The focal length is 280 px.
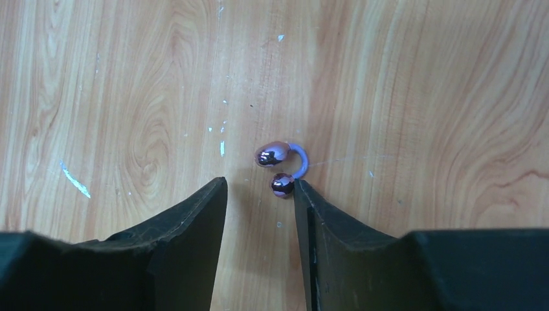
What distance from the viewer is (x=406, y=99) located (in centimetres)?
14.1

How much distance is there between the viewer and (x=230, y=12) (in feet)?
0.525

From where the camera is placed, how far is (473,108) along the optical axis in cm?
13.5

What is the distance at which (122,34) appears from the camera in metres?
0.175

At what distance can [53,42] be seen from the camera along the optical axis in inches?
7.31

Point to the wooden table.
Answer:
[129,98]

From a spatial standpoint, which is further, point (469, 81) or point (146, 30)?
point (146, 30)

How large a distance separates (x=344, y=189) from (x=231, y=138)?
69 mm

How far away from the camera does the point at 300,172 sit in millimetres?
151

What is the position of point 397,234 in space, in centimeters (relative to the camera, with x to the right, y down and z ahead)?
(6.5, 4.1, 14.2)

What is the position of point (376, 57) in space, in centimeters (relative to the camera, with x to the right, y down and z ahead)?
(5.5, -5.0, 14.4)

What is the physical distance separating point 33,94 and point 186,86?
11.5cm

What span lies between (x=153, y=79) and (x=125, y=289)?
0.145 metres

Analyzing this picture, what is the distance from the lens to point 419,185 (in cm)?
14.0

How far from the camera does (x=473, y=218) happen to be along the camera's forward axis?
13.5 cm

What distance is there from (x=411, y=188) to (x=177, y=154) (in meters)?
0.132

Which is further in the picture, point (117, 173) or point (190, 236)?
point (117, 173)

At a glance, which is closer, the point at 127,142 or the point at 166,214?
the point at 166,214
